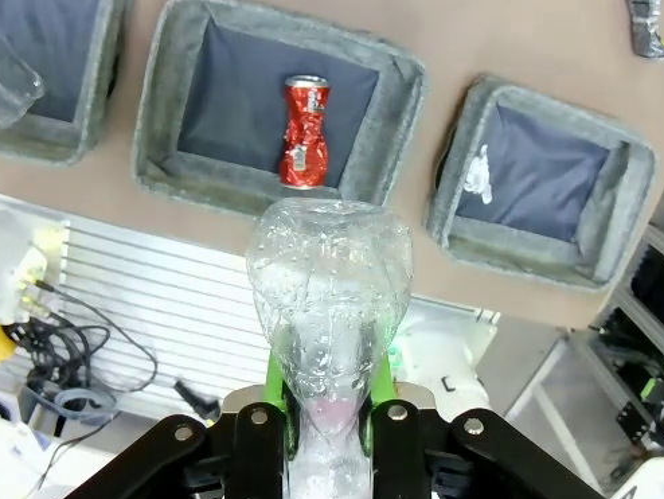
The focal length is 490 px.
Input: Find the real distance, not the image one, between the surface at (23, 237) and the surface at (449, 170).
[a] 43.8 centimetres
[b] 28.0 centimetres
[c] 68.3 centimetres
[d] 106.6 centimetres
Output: [c]
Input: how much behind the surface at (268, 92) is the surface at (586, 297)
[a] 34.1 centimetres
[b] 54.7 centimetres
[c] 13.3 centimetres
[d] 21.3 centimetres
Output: [d]
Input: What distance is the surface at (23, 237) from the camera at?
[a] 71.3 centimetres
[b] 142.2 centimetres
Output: [a]
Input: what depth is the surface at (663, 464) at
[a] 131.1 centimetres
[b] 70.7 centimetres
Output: [a]
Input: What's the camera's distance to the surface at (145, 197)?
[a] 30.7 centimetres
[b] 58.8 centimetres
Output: [b]
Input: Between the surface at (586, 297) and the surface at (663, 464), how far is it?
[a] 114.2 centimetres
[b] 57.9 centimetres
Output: [a]
